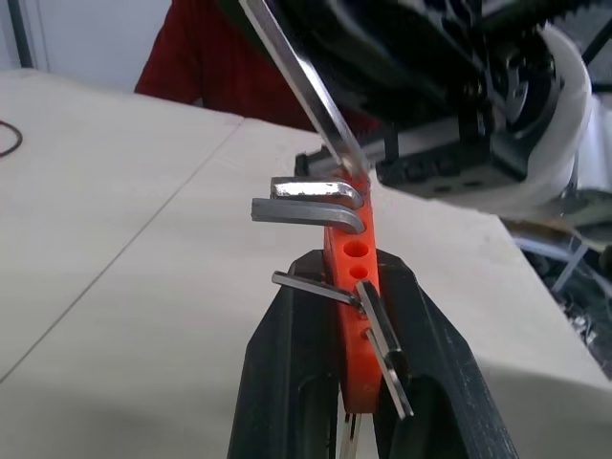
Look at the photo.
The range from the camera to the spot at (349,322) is 7 cm.
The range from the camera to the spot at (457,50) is 9 cm.
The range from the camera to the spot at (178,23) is 74 cm.
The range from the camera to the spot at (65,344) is 22 cm.
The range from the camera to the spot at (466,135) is 10 cm.
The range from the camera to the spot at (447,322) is 7 cm.
